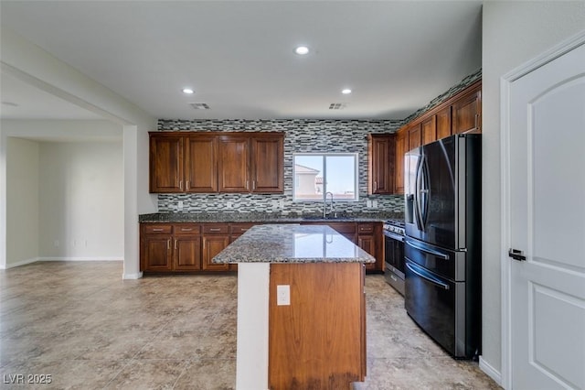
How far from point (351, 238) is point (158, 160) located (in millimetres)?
3507

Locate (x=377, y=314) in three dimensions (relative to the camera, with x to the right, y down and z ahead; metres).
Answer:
(0.93, 1.30, 3.13)

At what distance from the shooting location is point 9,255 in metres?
5.20

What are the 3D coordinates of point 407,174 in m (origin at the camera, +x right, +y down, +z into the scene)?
(1.24, -0.22, 3.11)

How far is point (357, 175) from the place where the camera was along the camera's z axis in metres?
5.30

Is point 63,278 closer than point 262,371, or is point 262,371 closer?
point 262,371

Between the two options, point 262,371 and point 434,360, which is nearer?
point 262,371

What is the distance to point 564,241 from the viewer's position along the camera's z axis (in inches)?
59.6

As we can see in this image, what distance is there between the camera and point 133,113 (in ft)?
14.4

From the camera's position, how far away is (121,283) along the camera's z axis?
4305mm

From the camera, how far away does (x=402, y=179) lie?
4684 mm

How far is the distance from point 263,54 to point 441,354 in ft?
10.0

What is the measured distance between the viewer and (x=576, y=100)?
4.77 ft

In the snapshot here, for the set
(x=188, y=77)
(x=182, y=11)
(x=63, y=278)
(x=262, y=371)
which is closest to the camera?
(x=262, y=371)

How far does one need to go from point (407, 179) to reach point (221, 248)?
3030 mm

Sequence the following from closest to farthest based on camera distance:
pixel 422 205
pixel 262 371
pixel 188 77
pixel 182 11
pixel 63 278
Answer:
1. pixel 262 371
2. pixel 182 11
3. pixel 422 205
4. pixel 188 77
5. pixel 63 278

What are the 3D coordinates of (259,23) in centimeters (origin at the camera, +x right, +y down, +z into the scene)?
(-26, -136, 228)

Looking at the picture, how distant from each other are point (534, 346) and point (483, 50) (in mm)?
1995

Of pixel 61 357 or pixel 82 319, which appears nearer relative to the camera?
pixel 61 357

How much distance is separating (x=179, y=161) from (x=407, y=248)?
3.86m

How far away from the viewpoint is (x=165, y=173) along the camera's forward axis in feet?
16.3

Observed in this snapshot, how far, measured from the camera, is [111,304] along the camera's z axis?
343 cm

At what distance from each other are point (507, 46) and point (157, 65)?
10.1ft
